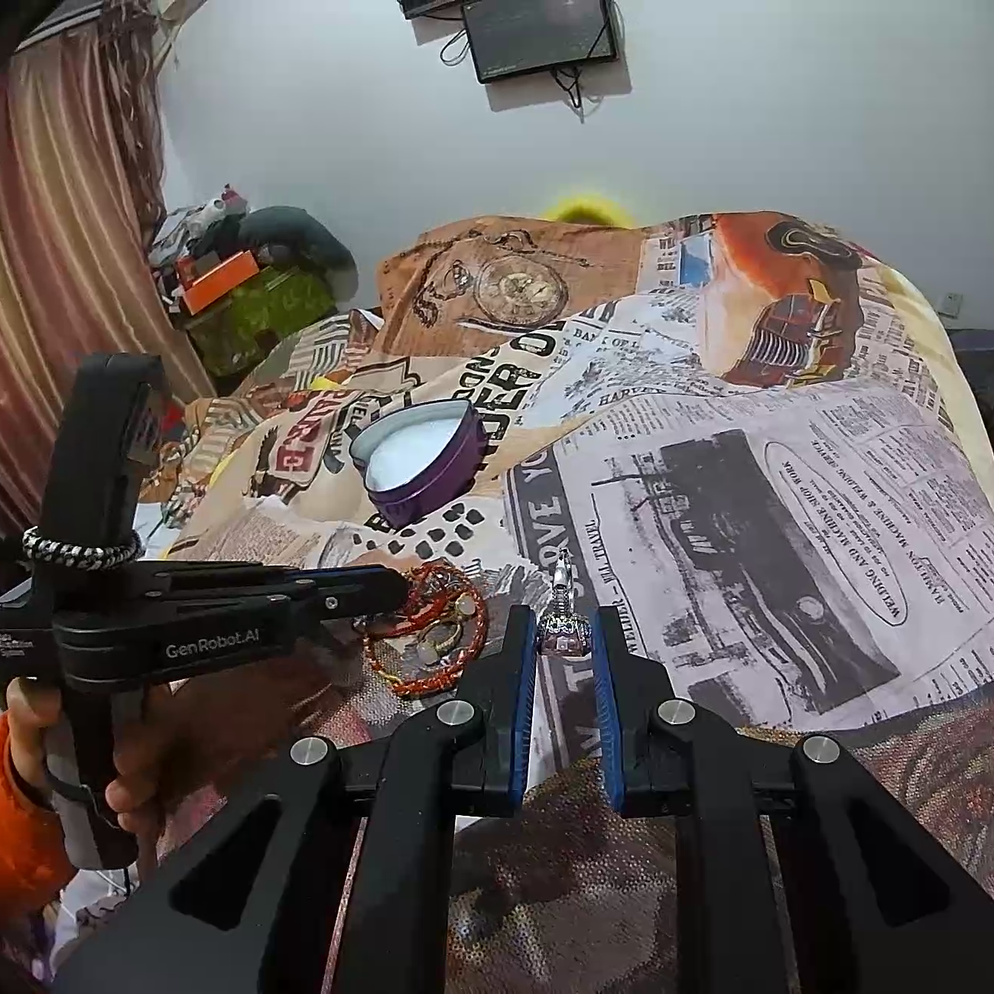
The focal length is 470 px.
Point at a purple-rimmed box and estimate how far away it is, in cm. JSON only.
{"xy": [419, 457], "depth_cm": 30.9}
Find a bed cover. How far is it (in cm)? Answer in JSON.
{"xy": [725, 408], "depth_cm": 28.5}
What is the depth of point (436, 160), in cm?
116.0
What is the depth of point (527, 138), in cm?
107.2
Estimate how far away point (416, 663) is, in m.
0.176
